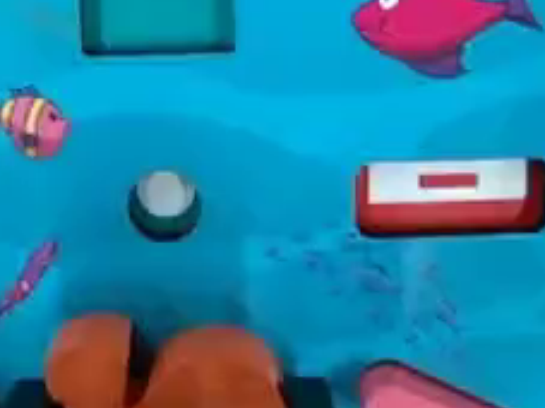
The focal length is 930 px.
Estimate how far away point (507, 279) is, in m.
0.163
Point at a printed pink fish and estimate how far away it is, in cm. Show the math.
Position in the image: (30, 118)
Edges: (20, 149), (23, 89)
Size in pixels = √((23 − 20)² + (149 − 89)²) = 60 px
True size ≈ 1.0 cm
Distance from the camera = focal length × true size / size in pixels = 930 × 1.0 / 60 = 15.5 cm
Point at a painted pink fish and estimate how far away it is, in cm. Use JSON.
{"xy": [421, 18], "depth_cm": 15.5}
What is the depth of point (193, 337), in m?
0.148
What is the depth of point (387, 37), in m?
0.156
